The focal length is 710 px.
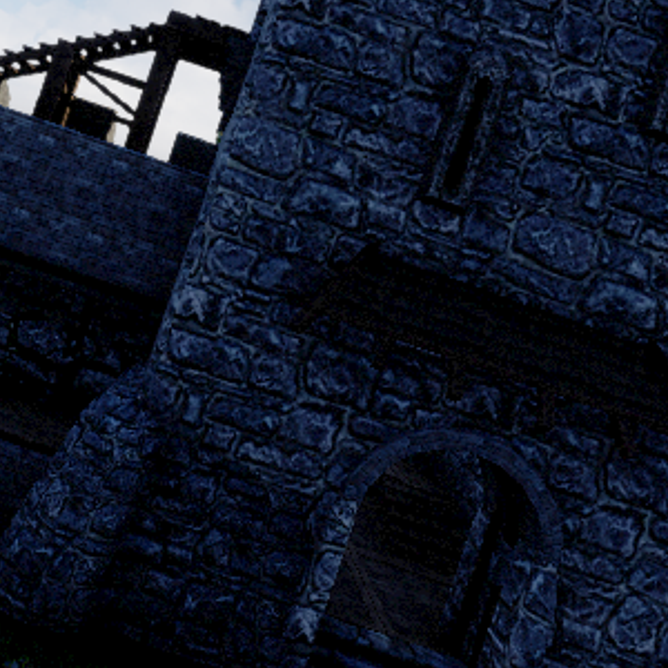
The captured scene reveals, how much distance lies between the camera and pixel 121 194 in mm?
13016

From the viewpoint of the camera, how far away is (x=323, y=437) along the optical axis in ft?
37.3

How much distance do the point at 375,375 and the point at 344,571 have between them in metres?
5.31

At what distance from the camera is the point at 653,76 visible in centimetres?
1137

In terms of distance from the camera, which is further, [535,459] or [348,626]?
[348,626]

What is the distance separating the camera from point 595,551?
40.9ft

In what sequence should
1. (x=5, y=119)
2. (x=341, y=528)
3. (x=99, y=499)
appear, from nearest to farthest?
(x=99, y=499)
(x=341, y=528)
(x=5, y=119)

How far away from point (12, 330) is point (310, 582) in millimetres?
7182

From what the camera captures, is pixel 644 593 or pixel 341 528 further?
pixel 644 593

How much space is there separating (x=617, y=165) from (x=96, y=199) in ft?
29.0

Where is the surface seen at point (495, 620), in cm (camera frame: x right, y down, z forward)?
(231, 426, 1297)

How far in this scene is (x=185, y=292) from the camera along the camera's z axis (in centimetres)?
1066

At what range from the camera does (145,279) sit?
528 inches

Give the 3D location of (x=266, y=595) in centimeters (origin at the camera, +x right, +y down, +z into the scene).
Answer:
(-110, 369, 1135)

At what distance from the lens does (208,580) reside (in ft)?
36.4

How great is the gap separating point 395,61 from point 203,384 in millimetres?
5652

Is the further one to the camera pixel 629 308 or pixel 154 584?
pixel 629 308

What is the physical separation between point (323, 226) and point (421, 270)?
5.27 ft

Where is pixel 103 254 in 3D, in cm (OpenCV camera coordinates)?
(-442, -148, 1316)

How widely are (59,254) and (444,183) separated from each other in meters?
7.21

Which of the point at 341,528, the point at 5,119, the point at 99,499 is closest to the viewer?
the point at 99,499

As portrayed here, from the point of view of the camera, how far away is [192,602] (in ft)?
36.0

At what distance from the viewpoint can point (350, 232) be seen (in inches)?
429
